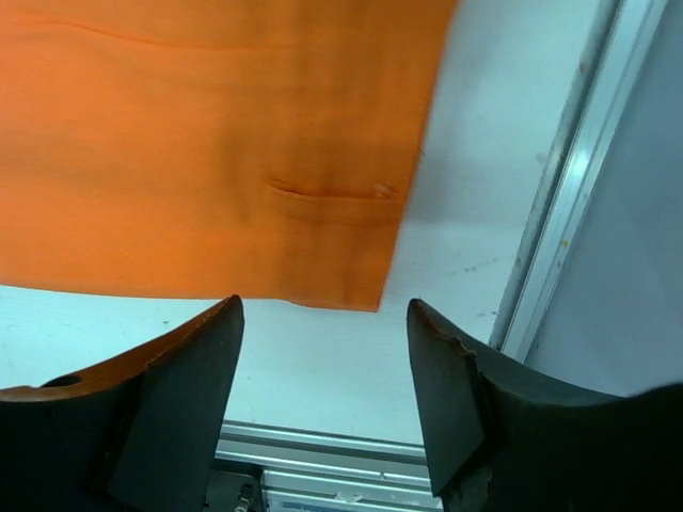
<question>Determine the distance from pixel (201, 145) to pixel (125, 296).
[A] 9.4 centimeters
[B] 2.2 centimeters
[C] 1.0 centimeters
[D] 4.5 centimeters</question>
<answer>[A] 9.4 centimeters</answer>
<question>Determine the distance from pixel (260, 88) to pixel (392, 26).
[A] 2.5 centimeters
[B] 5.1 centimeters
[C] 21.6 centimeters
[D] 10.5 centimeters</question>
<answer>[B] 5.1 centimeters</answer>
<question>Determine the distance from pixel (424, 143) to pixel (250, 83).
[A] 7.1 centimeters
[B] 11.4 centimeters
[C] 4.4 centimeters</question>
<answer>[A] 7.1 centimeters</answer>
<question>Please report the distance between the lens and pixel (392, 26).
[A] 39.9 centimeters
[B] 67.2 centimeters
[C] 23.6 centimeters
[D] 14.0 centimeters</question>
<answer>[D] 14.0 centimeters</answer>
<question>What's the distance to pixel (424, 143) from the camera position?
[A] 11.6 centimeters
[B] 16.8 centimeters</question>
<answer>[B] 16.8 centimeters</answer>
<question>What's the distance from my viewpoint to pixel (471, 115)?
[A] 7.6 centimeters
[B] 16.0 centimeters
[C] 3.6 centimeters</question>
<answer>[B] 16.0 centimeters</answer>
